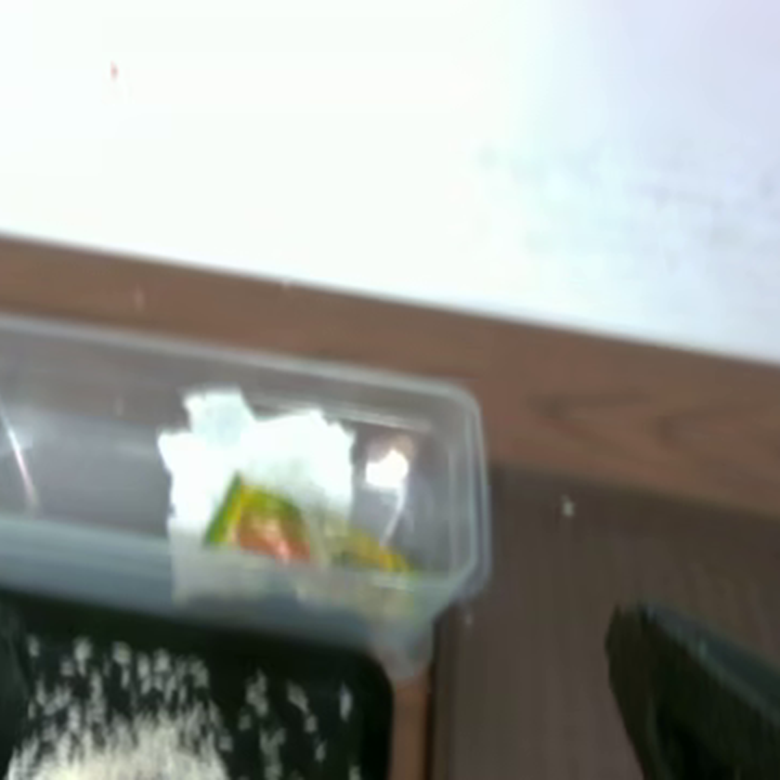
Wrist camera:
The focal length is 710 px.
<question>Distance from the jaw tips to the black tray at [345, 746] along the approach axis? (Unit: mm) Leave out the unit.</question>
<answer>179</answer>
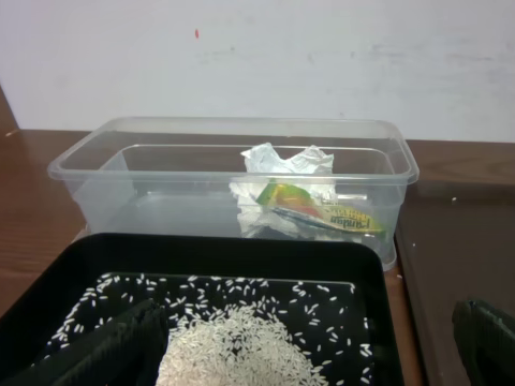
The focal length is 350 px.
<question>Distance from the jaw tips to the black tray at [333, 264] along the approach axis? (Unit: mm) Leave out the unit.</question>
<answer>187</answer>
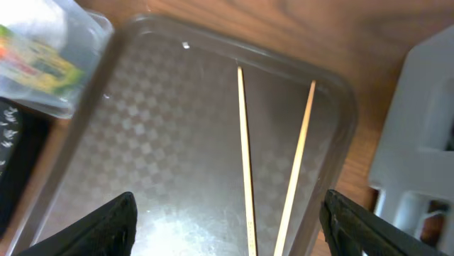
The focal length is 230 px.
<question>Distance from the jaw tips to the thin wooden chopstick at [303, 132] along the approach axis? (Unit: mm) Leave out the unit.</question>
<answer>155</answer>
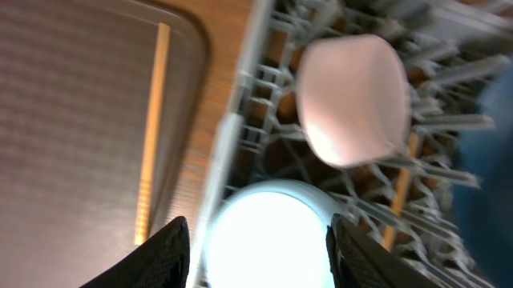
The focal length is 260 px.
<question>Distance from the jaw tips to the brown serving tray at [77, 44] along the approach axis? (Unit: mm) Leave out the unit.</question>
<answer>218</answer>
